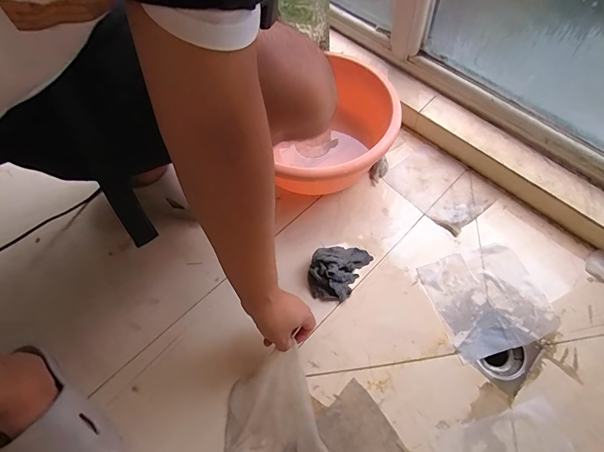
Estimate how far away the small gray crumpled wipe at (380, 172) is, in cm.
72.3
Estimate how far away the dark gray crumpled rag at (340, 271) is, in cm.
61.3
